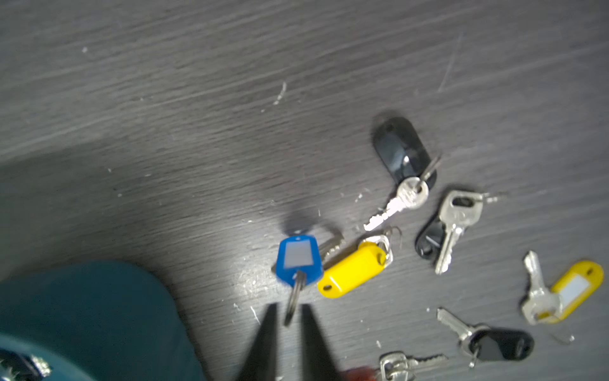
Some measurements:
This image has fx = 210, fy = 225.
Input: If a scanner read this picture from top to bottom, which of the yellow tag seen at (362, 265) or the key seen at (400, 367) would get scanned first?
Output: The yellow tag.
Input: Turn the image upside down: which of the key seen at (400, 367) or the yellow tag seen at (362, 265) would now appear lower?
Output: The yellow tag.
